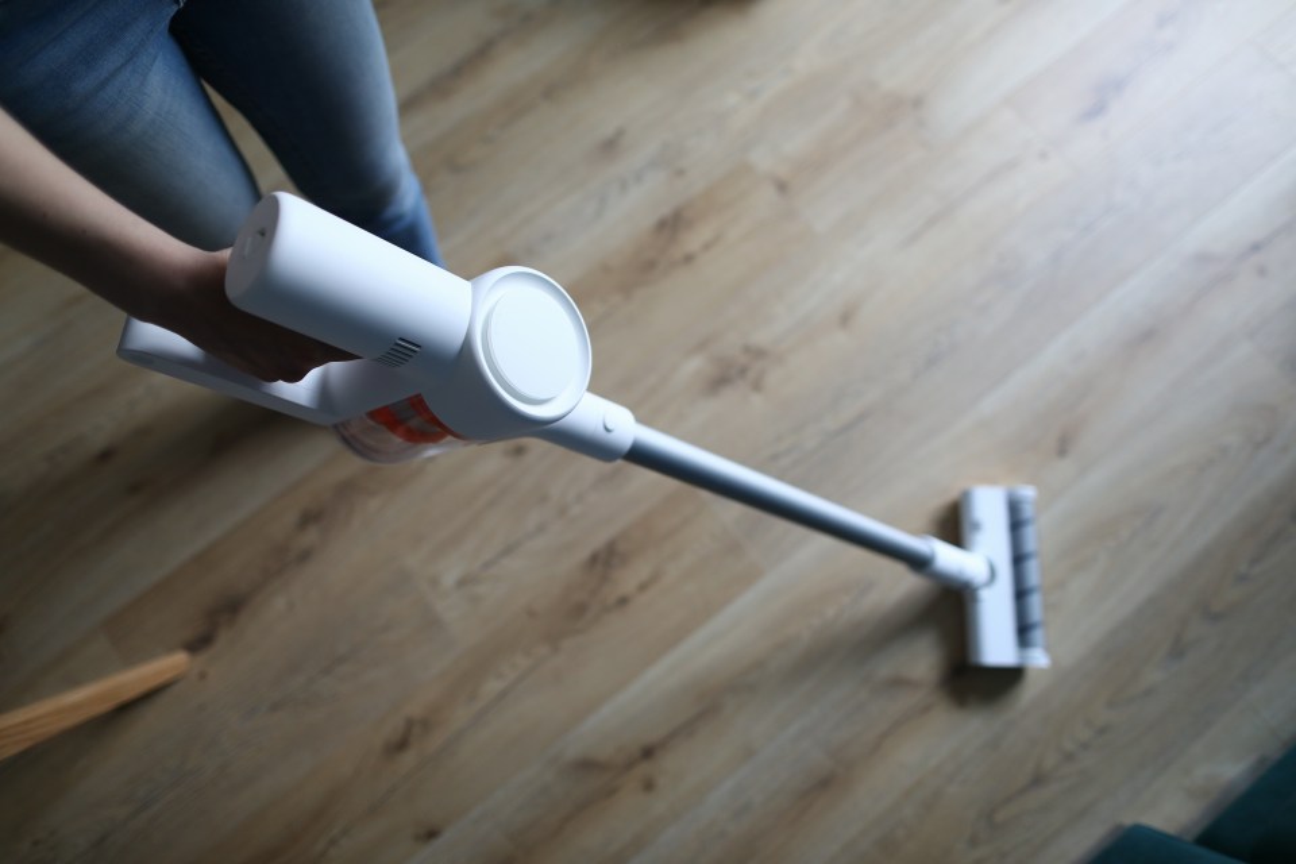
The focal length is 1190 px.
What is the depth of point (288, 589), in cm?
155.7
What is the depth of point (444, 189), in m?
1.69
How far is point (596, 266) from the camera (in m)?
1.66
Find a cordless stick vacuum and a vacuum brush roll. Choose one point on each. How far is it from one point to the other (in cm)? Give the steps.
Cordless stick vacuum: pixel (543, 396), depth ~ 88.7 cm
Vacuum brush roll: pixel (1026, 577), depth ~ 153.1 cm
Offset in the image plane ~ 60.2 cm
Depth offset = 153.1 - 88.7 = 64.4 cm
Total distance = sqrt(offset in the image plane**2 + depth offset**2) = sqrt(60.2**2 + 64.4**2) = 88.2 cm
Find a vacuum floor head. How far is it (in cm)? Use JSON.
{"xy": [1009, 581], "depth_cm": 153.8}
